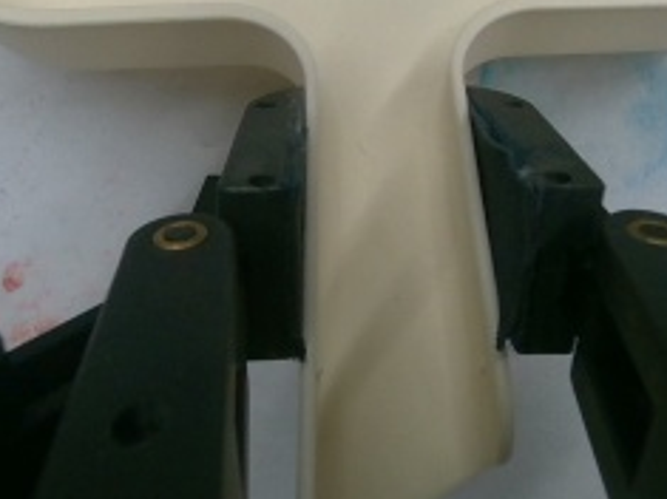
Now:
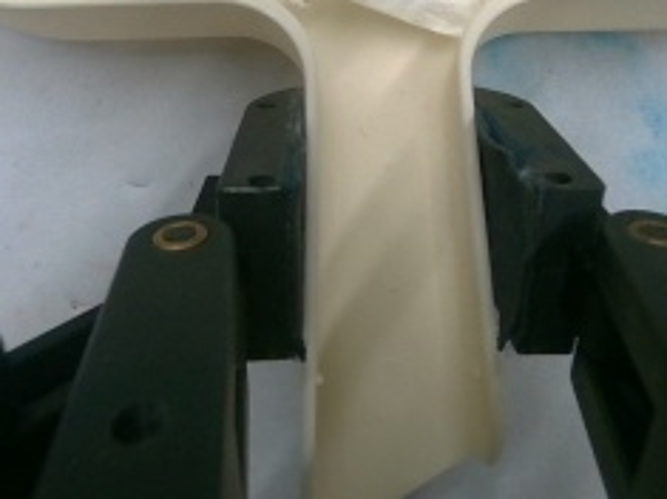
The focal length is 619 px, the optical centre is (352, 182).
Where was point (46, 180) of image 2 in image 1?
[127, 144]
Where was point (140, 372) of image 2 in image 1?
on the gripper
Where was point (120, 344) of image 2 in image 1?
on the gripper
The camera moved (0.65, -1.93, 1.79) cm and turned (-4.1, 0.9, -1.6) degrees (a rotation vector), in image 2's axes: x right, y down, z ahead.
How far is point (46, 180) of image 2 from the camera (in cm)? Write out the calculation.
In image 1: (127, 144)
Lens distortion: small
Without the rotation = (127, 144) rotated by (4.1, -0.9, 1.6) degrees = (116, 92)
Shift in y = 92 - 180 = -88 px
Pixels from centre = 92 - 182 = -90 px
Depth = (focal length * move down - pixels from centre * move ahead) / shift = (619 * (-1.93) - (-90) * 1.79) / (-88) = (-1194.67 - (-161.1)) / (-88) = -1033.57 / (-88) = 11.7 cm
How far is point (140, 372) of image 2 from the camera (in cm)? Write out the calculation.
In image 1: it moves with the camera, so can't triangulate
Estimated depth: about 5.5 cm
